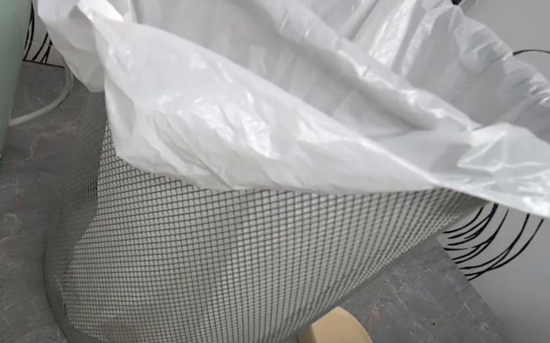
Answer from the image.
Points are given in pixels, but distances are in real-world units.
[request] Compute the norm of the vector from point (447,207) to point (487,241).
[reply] My estimate is 654mm.
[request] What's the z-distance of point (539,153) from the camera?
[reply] The camera is 184mm from point (539,153).
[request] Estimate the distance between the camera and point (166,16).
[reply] It's roughly 172mm from the lens.
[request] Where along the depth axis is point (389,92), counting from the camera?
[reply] It's roughly 159mm from the lens.
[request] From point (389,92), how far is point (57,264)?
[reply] About 260mm apart.
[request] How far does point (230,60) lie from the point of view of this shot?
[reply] 164mm.
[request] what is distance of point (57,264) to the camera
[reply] That's 302mm.
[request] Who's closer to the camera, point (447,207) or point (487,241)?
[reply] The closer one is point (447,207).
